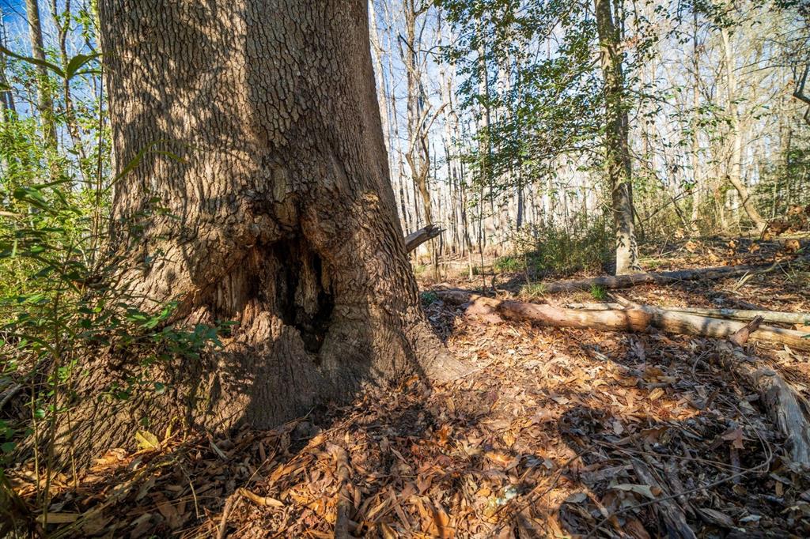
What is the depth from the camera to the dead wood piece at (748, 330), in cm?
277.7
